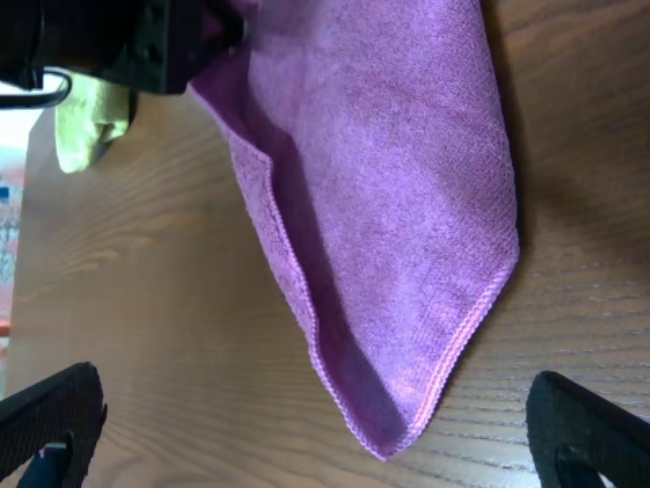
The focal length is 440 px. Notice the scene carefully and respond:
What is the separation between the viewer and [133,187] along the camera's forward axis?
0.43 m

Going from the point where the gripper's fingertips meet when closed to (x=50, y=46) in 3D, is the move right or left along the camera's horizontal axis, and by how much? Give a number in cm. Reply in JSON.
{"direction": "left", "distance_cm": 10.5}

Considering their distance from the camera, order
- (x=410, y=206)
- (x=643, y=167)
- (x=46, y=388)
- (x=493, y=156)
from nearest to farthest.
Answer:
1. (x=46, y=388)
2. (x=643, y=167)
3. (x=493, y=156)
4. (x=410, y=206)

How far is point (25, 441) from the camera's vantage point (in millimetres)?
69

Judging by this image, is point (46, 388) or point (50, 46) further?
point (50, 46)

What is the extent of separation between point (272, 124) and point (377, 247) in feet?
0.35

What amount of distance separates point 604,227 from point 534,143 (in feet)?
0.13

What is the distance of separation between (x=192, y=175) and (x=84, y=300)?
0.26 metres

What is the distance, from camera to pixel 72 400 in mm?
82

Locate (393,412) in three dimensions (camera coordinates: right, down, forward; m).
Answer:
(0.029, 0.072, 0.188)

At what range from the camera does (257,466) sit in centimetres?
25.3

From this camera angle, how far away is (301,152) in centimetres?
24.5

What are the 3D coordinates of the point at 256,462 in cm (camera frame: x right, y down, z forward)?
(-4.0, 12.8, 25.5)

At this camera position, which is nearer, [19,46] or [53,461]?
[53,461]

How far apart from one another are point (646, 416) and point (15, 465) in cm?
16.0

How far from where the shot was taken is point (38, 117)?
817 millimetres

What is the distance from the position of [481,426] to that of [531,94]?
127 mm

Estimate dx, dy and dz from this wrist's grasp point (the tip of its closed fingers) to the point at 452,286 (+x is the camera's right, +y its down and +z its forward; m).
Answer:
(0.051, -0.018, 0.073)

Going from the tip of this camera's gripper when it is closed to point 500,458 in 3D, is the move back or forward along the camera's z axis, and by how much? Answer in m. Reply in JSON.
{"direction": "forward", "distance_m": 0.065}

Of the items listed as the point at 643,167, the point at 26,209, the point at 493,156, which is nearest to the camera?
the point at 643,167

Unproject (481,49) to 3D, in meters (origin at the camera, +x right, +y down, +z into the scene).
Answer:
(0.061, -0.076, 0.173)

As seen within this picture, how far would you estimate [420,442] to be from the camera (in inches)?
7.23

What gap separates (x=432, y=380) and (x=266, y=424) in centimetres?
12.0

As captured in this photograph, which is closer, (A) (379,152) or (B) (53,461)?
(B) (53,461)

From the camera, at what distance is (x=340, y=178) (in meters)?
0.22

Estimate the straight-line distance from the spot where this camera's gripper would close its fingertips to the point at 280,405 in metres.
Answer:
0.16

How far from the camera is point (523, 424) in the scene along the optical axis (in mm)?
157
